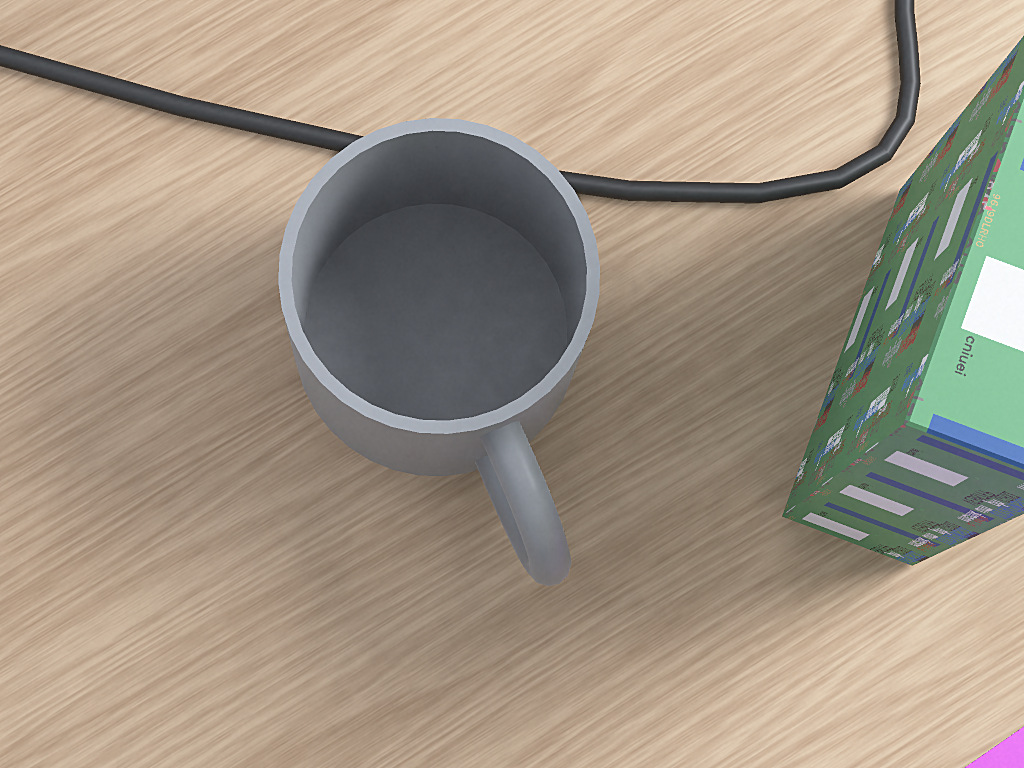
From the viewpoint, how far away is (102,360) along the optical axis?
680mm

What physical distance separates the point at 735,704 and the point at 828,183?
136 mm

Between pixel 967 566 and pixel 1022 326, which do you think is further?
pixel 967 566

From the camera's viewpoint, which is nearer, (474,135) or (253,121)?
(474,135)

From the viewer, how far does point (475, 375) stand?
0.679 meters

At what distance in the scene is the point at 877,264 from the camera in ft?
2.227

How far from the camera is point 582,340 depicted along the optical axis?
60.5 cm

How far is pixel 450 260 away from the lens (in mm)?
684

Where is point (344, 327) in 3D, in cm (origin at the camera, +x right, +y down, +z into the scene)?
(-4.3, -1.4, 68.0)

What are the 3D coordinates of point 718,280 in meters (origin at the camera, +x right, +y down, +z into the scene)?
(0.053, -0.027, 0.690)

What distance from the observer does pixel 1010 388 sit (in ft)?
1.686

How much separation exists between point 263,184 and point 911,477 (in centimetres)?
20.7

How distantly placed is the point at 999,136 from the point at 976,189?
0.039 feet

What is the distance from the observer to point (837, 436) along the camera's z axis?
0.621 m

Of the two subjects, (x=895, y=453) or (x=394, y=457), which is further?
(x=394, y=457)

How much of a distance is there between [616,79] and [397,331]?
0.089 meters

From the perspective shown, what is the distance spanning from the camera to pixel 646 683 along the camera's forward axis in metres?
0.673
